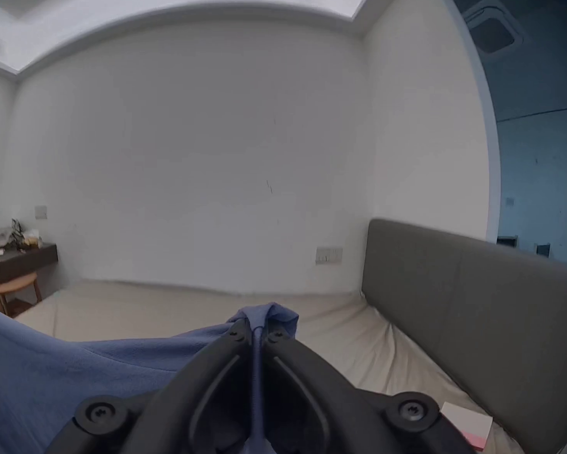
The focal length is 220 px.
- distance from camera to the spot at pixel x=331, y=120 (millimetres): 1299
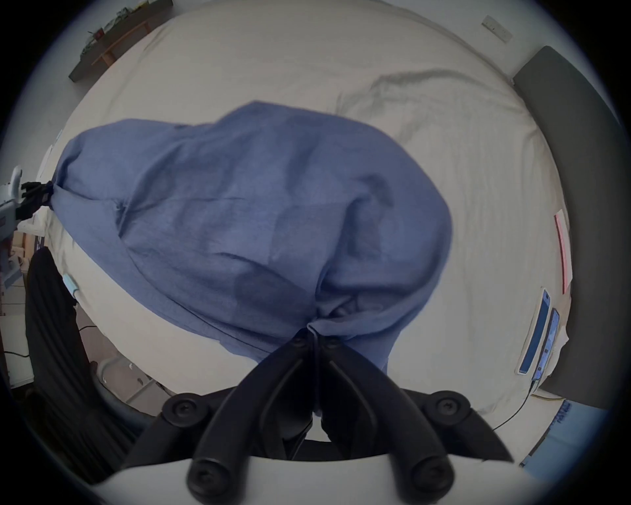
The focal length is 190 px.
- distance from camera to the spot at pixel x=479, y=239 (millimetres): 144
